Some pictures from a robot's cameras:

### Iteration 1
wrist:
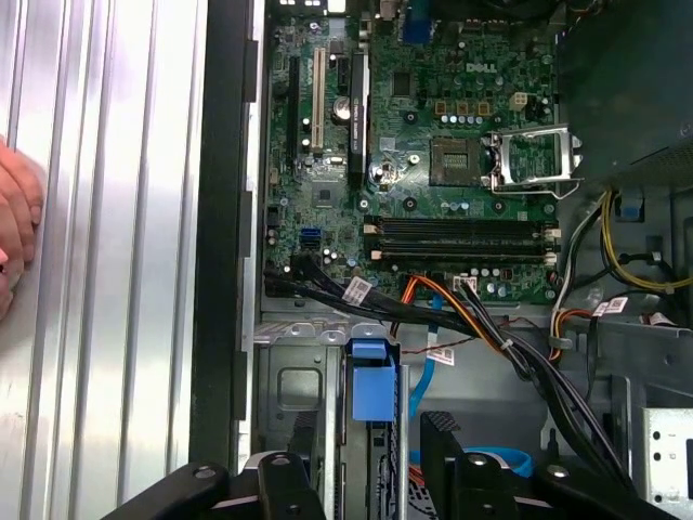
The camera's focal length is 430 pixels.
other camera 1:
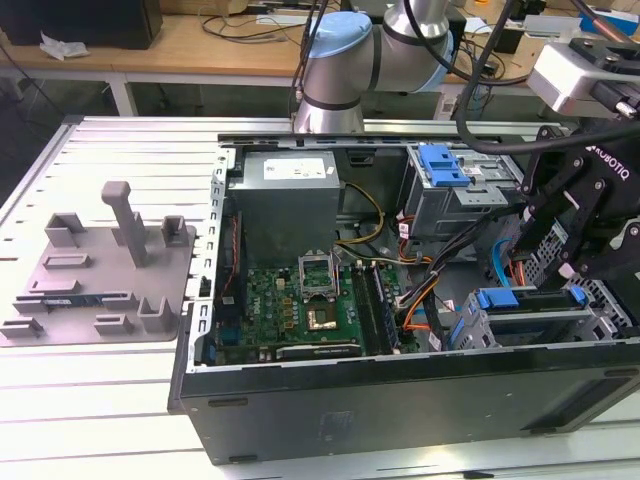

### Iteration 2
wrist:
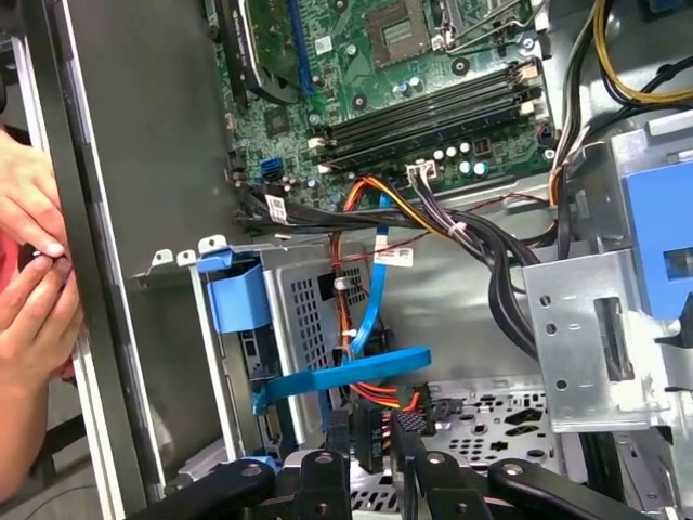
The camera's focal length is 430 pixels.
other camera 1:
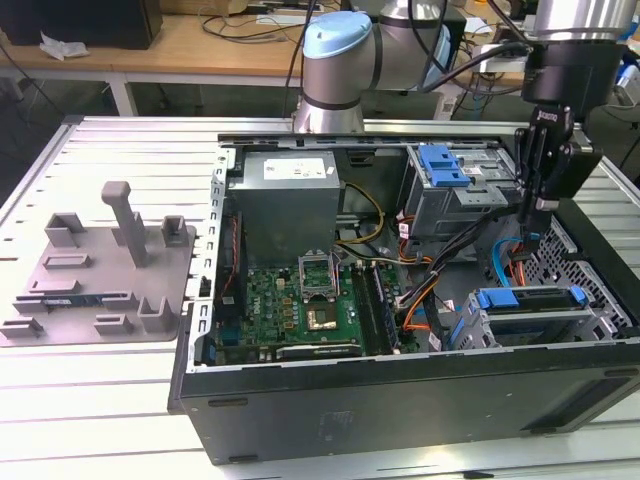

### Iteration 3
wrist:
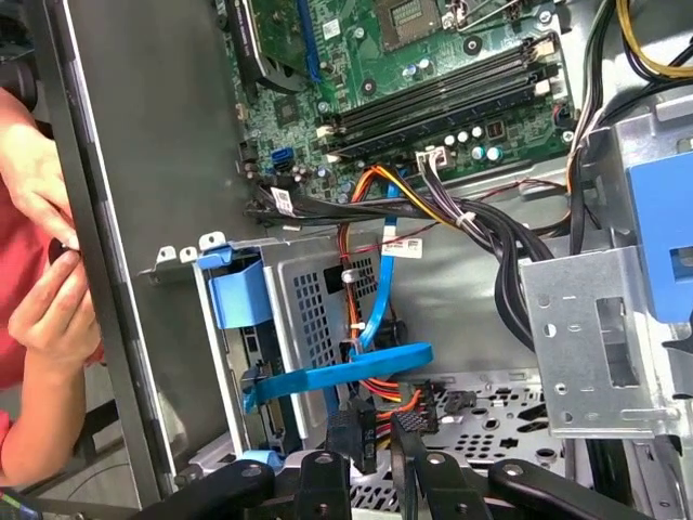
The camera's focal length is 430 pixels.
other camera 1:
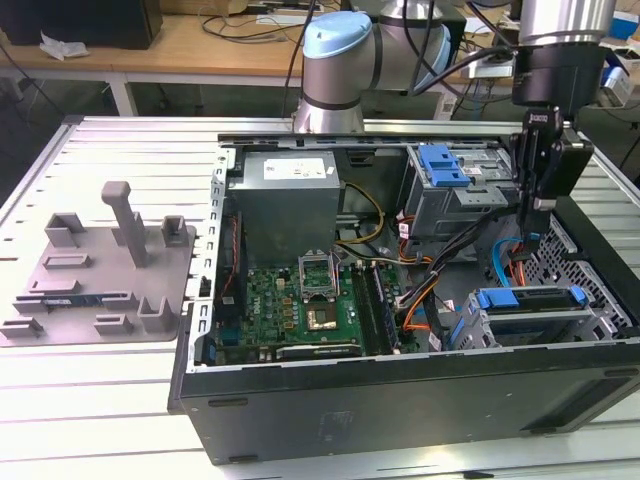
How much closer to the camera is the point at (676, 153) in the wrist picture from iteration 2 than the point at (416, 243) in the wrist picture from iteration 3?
139 mm.

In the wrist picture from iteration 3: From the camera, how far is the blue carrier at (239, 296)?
About 210 mm.

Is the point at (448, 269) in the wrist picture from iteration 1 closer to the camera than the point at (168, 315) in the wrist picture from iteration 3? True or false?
False.

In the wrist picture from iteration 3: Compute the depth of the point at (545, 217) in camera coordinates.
About 283 mm.

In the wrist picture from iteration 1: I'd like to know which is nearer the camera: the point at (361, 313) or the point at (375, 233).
The point at (361, 313).

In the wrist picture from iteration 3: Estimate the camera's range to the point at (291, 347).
About 218 mm.

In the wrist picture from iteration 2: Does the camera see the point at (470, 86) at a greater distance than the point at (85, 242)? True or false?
True.

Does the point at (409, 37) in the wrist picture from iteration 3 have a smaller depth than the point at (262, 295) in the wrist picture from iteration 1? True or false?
True.

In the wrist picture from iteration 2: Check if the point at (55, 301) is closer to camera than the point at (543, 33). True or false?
False.

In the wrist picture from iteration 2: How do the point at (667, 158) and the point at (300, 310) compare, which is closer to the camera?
The point at (667, 158).

